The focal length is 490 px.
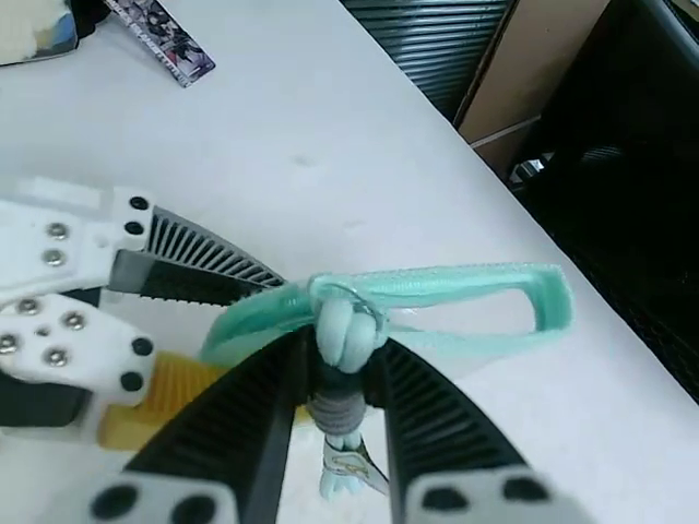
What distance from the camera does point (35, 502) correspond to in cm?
26.2

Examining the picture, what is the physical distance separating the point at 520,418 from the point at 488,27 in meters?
0.942

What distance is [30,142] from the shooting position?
38.2 cm

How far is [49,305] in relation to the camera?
0.424 feet

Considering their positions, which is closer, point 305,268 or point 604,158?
point 305,268

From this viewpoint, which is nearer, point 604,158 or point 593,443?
point 593,443

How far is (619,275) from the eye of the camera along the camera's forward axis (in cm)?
63.6

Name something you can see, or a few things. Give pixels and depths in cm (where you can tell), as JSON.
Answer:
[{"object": "pouch", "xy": [524, 300]}, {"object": "printed packet", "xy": [165, 37], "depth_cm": 47.1}, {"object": "knotted teal zip tassel", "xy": [341, 329], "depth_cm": 12.6}]

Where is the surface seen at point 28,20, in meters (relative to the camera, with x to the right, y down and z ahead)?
(-0.267, -0.195, 0.393)

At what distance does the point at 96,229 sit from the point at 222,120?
0.342m

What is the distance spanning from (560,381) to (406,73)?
2.729 feet

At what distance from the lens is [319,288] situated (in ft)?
0.435

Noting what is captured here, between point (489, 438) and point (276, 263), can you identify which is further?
point (276, 263)

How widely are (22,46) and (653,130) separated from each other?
59.3 cm

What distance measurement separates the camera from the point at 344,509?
312mm

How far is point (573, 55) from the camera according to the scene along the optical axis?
131.8 cm

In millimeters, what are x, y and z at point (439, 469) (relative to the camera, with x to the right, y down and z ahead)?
(14, 36, 85)

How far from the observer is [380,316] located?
132 millimetres
